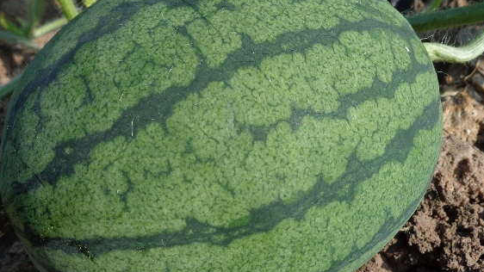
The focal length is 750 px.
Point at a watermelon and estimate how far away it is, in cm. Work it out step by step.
Position in the image: (220, 140)
Edge pixels: (7, 213), (431, 64)
Size in pixels = √((431 − 7)² + (213 − 64)²) = 449 px
Real size ≈ 12.4 cm
Distance = focal length × real size / size in pixels = 750 × 12.4 / 449 = 20.7 cm
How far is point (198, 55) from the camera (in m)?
0.20
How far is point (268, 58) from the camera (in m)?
0.20
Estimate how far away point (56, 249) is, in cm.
21.0
